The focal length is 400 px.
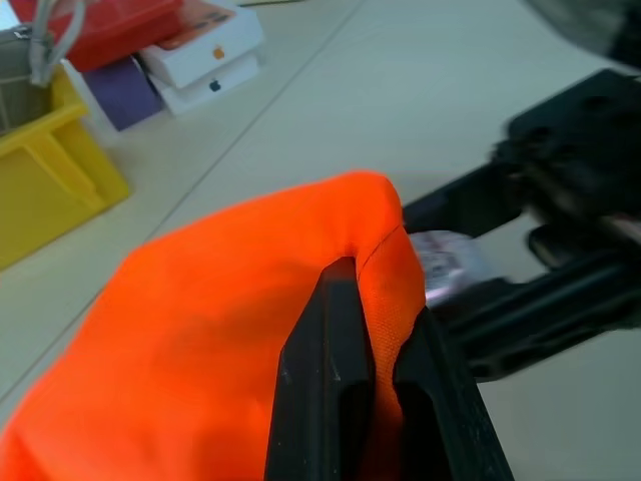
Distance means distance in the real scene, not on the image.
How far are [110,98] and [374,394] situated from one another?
39.2cm

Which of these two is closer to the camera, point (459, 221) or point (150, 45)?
point (459, 221)

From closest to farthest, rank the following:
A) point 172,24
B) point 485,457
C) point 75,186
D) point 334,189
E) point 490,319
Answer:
point 485,457 < point 490,319 < point 334,189 < point 75,186 < point 172,24

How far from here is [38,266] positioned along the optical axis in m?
0.276

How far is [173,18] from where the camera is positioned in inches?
13.20

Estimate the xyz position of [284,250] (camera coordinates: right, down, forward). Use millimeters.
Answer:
(-10, 2, 108)

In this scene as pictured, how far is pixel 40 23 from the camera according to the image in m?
0.255

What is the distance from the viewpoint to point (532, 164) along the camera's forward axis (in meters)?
0.107

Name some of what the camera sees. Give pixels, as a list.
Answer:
- orange pouch (230,331)

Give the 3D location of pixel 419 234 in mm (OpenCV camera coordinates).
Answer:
(28, -2, 112)

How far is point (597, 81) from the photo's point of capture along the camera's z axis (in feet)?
0.321

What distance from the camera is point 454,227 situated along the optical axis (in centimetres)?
12.4

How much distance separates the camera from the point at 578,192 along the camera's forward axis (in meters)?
0.092

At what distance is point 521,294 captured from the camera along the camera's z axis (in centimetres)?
8.7

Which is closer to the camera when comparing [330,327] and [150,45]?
[330,327]

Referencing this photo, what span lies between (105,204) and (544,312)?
0.301 metres

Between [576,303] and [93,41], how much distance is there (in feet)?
1.227

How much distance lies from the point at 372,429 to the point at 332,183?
6.5cm
